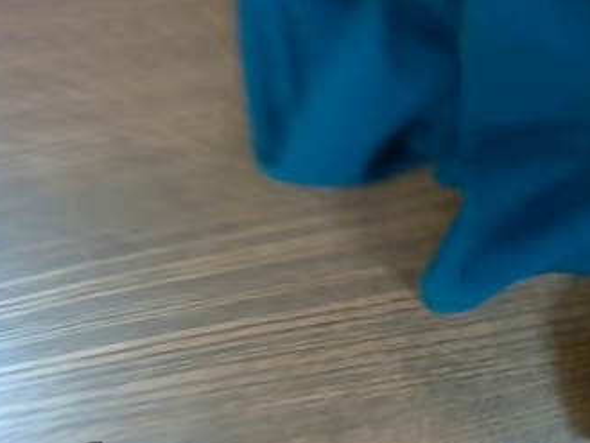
### is the camera less than 12 in away from the surface at 513,302
Yep.

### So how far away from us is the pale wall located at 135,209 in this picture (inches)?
I don't see a pale wall.

### Determine the distance from the surface at 45,151 to the surface at 174,321. Use inches.
2.7 in.

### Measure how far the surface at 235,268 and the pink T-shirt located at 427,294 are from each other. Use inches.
I'd need a view that shows the pink T-shirt, and this one doesn't.

### T-shirt visible?
Yep.

